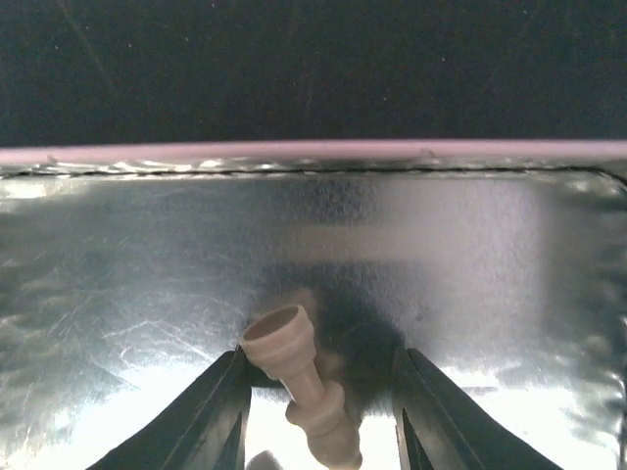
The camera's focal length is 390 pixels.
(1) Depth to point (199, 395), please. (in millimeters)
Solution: That's 68 mm.
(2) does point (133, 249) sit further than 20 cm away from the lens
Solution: nope
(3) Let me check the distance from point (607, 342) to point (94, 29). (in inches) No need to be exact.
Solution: That's roughly 6 in.
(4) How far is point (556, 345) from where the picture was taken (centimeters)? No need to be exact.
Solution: Maybe 9 cm.
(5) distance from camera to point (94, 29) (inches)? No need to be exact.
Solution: It's about 4 in away.
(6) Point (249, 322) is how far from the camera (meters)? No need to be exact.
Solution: 0.10 m.
